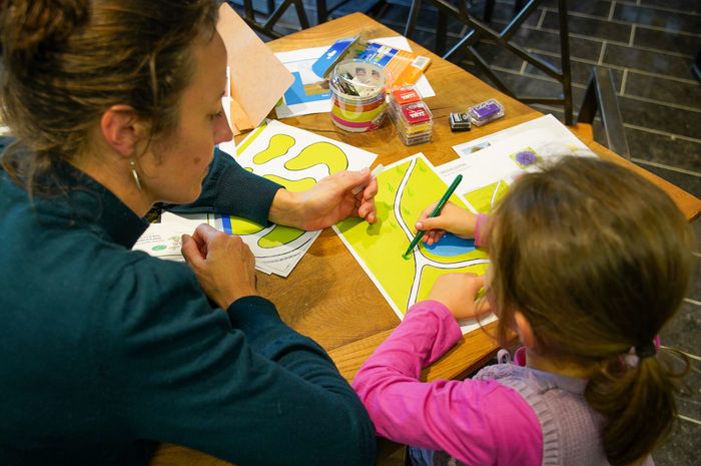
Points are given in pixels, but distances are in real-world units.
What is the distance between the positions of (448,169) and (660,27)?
268 cm

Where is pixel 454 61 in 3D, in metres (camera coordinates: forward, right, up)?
(2.04, 0.39, 0.64)

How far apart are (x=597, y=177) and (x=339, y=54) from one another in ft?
2.95

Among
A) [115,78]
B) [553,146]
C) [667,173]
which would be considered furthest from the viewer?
[667,173]

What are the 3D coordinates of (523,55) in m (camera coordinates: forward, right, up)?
(1.87, 0.59, 0.61)

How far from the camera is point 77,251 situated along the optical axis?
632 millimetres

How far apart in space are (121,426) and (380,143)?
2.64 ft

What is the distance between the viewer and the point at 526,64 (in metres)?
2.90

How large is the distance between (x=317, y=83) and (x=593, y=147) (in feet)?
2.19

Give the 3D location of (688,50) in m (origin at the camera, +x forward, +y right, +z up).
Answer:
(2.99, 1.85, 1.00)

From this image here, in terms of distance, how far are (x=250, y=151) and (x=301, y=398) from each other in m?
0.66

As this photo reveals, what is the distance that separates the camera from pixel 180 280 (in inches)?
26.4

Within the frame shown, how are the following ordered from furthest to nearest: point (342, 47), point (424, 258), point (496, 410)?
1. point (342, 47)
2. point (424, 258)
3. point (496, 410)

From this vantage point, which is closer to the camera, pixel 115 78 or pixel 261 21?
pixel 115 78

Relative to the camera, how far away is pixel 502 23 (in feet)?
10.3

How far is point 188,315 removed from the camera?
66cm

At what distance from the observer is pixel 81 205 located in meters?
0.69

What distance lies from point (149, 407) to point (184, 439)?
7 centimetres

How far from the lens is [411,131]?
3.94ft

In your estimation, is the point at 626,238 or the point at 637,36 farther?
the point at 637,36

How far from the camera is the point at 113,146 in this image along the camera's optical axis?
70 centimetres

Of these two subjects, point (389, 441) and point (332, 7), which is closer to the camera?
point (389, 441)

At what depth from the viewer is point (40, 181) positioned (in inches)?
26.7
